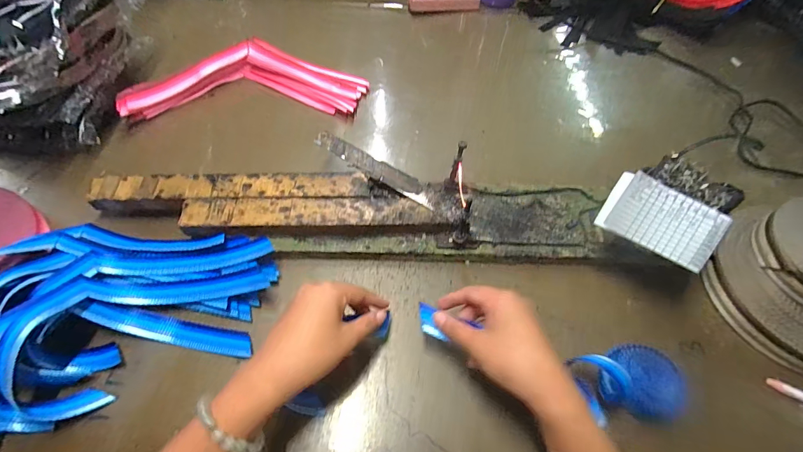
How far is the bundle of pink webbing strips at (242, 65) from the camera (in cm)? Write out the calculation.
Endpoints: (116, 95), (369, 90)
Physical size ≈ 39.5 cm
Size in the image = √((369 − 116)² + (95 − 90)²) = 253 px
Focal length ≈ 360 px
Depth = focal length × physical size ÷ size in the image = 360 × 39.5 ÷ 253 = 56.2 cm
